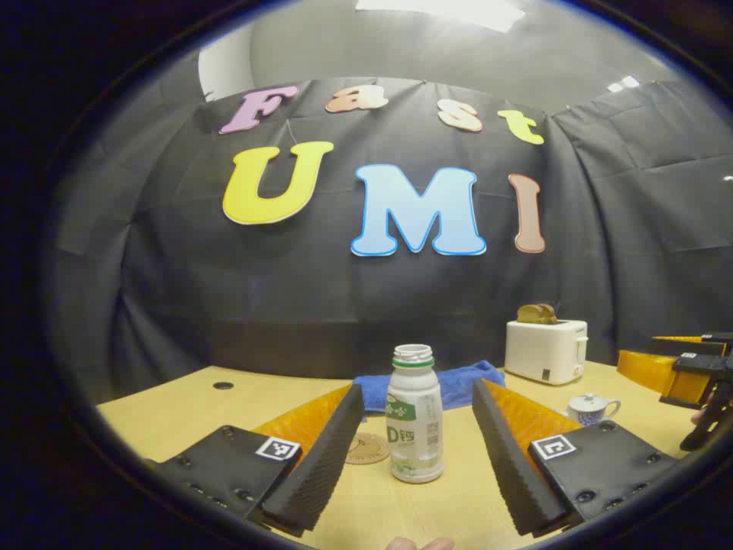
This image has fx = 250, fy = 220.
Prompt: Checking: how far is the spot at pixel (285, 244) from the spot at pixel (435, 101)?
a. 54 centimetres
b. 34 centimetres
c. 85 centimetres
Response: c

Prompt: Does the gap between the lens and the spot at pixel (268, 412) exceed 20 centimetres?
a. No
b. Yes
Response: b

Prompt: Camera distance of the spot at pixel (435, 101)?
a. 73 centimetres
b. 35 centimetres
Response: a

